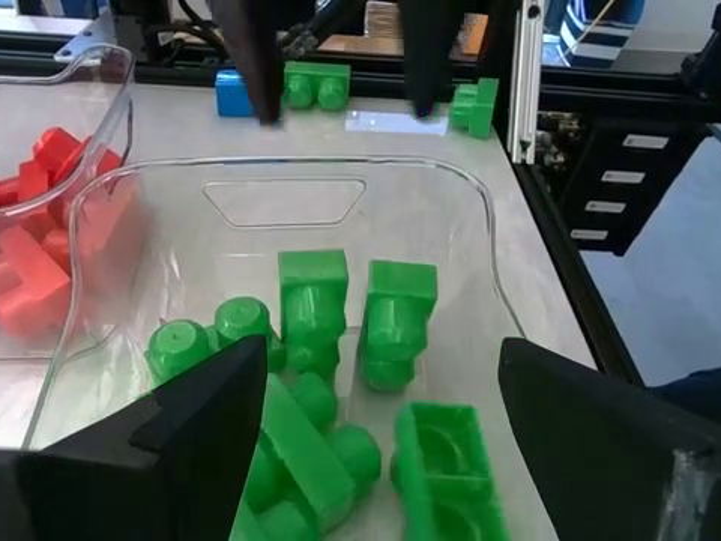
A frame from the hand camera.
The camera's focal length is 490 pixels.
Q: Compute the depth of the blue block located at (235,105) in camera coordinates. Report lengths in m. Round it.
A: 0.46 metres
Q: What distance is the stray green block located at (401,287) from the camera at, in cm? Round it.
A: 22 centimetres
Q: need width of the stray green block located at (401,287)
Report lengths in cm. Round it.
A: 3 centimetres
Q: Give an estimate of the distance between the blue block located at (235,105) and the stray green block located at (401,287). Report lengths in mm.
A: 311 millimetres
